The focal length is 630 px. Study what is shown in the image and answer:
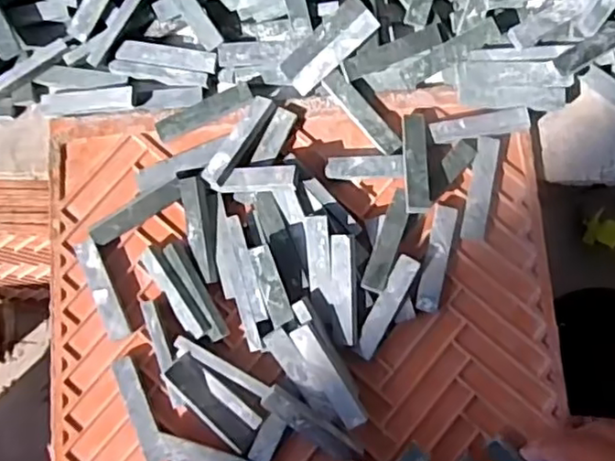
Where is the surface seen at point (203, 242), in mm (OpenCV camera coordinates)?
(-62, 7, 379)

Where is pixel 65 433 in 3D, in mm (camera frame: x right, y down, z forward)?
(-141, 118, 370)

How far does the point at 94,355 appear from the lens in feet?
1.24

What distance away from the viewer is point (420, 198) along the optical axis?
363 millimetres

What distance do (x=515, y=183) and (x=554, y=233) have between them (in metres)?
0.47

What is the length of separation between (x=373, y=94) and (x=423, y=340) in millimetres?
154

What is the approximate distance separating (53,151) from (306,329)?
193 millimetres

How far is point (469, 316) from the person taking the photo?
0.37m

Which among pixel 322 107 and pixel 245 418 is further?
pixel 322 107

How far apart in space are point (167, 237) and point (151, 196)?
0.03 meters

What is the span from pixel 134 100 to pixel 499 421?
29.1 centimetres

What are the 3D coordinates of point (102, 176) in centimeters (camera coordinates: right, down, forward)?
(-12.8, -3.4, 39.6)

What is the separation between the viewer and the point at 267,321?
0.36 m

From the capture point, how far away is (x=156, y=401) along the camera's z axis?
0.38 metres

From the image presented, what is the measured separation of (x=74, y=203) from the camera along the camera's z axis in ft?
1.29

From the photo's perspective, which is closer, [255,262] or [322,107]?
[255,262]

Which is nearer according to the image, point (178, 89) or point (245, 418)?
point (245, 418)

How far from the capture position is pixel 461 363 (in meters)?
0.37

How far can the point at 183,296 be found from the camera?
1.225ft

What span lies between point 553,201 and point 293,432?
56.8 centimetres

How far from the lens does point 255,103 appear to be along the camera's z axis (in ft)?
1.28
